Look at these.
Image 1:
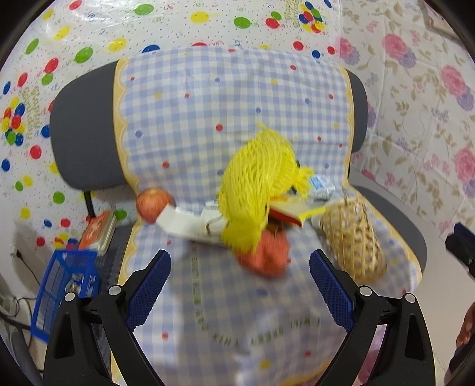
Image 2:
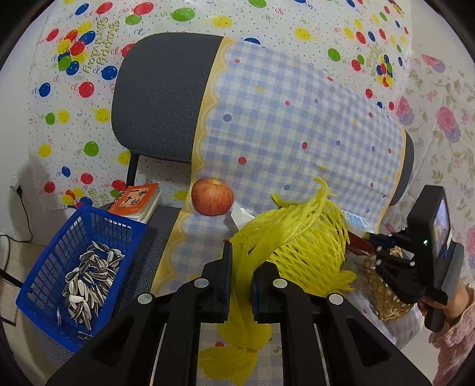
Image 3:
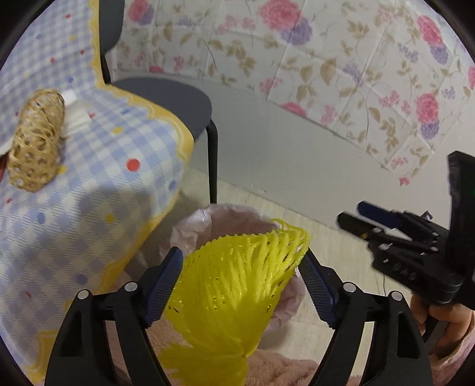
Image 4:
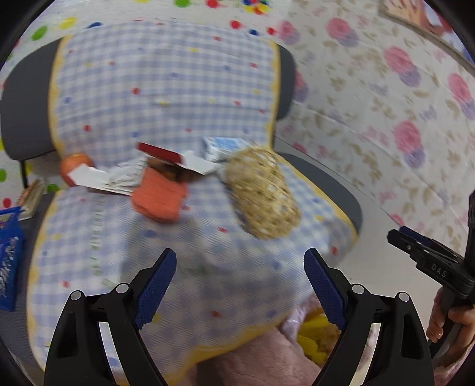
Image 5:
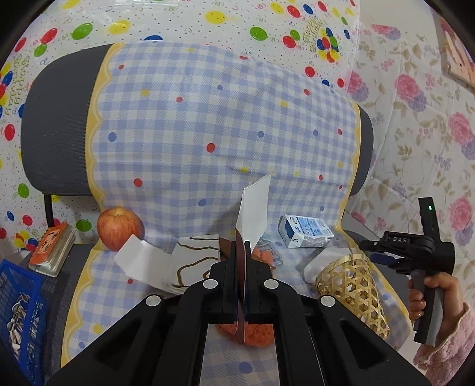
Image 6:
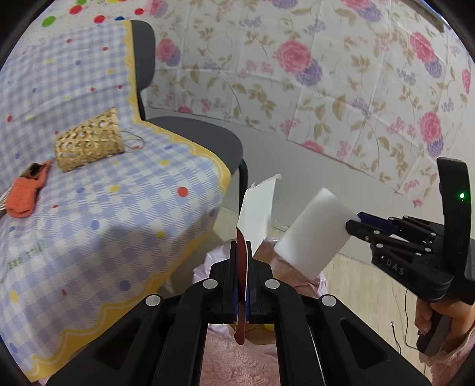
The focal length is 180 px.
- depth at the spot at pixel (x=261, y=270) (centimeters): 9.0
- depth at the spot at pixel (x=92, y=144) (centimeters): 22.0
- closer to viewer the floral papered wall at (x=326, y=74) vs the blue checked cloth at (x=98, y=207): blue checked cloth
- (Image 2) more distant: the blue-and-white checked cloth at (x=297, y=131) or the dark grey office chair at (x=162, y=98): blue-and-white checked cloth
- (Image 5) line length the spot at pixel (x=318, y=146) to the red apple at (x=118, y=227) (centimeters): 40.7
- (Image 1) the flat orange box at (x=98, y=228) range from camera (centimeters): 28.9
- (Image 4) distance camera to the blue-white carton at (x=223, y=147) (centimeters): 41.0
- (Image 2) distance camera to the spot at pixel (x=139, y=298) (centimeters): 6.1
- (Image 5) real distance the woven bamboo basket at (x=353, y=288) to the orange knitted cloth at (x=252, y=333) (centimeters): 14.1
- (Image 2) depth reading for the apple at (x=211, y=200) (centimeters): 32.7
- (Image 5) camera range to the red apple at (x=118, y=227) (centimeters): 24.2
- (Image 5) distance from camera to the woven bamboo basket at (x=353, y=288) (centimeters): 18.6
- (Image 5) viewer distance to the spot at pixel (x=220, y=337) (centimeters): 16.1
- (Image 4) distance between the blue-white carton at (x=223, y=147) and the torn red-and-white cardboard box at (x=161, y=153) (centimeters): 22.1
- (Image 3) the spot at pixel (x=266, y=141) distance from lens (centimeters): 58.8
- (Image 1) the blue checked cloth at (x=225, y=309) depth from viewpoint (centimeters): 20.8
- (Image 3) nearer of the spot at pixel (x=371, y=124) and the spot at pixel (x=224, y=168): spot at pixel (x=371, y=124)
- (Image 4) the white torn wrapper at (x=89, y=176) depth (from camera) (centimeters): 23.5
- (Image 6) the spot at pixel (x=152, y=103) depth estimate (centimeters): 67.8
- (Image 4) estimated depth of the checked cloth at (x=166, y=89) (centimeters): 31.6
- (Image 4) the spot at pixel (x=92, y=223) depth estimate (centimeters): 20.9
